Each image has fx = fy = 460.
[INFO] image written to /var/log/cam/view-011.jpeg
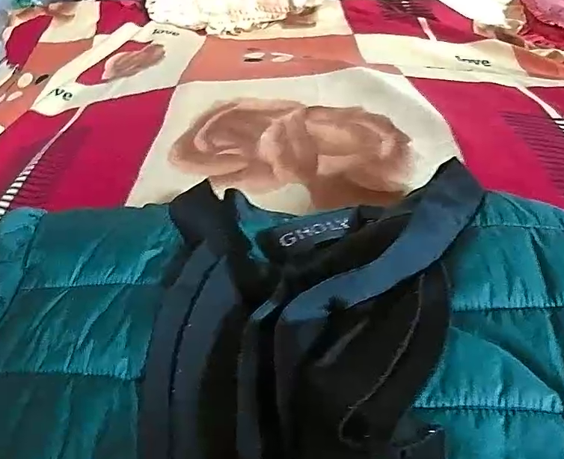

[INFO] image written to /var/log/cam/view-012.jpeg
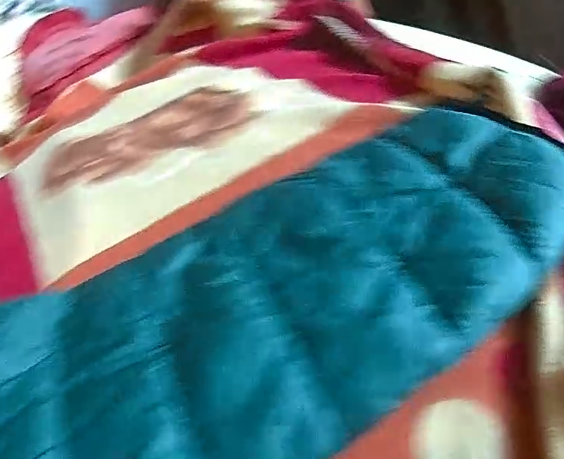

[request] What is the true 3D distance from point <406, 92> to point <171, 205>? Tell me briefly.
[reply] Best guess: 0.194 m.
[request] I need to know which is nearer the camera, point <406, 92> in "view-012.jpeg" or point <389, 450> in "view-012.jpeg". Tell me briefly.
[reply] Point <389, 450> in "view-012.jpeg".
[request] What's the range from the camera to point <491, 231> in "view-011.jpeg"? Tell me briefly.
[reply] It's about 0.211 m away.
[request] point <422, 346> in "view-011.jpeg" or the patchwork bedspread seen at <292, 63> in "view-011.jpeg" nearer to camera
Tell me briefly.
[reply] Point <422, 346> in "view-011.jpeg", by the look of it.
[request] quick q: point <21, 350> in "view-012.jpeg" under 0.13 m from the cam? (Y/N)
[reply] N
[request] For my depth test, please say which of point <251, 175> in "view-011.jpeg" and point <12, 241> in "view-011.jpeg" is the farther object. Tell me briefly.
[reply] Point <251, 175> in "view-011.jpeg" is further away.
